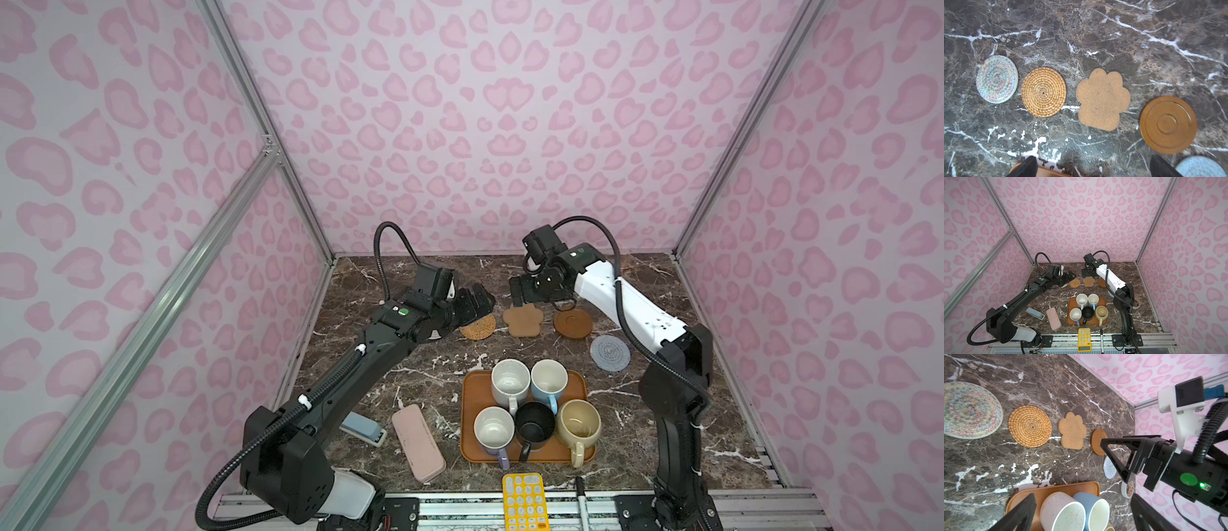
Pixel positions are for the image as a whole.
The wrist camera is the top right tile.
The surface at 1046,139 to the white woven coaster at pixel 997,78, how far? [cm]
Straight line: 17.7 cm.

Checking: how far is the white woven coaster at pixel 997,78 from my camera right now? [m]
Depth: 0.292 m.

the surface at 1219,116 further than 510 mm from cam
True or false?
false

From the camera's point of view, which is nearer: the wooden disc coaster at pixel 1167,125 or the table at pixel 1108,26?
It's the wooden disc coaster.

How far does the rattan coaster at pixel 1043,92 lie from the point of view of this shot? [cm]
It's 27.5 cm away.

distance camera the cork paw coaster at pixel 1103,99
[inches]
Its depth is about 9.8 in.

